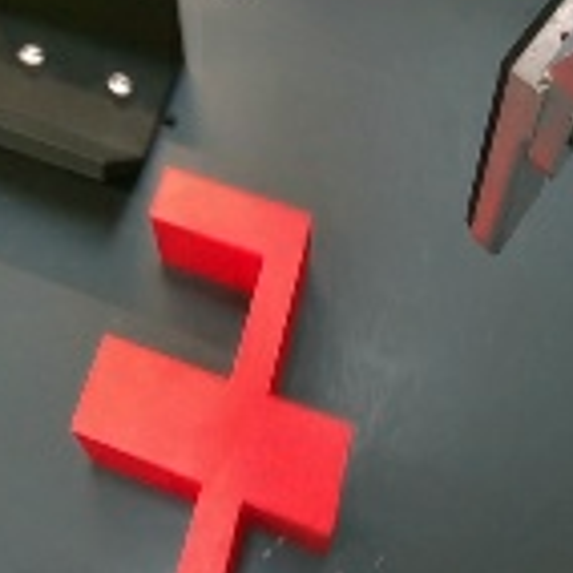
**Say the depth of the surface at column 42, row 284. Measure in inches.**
11.6

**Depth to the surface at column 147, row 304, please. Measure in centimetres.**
29.0

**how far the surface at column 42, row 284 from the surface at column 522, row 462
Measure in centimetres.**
21.9

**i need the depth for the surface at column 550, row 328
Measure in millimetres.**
286

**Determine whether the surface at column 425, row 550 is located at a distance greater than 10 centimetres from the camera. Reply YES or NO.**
YES.

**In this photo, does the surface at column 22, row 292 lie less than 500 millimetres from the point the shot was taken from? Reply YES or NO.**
YES.

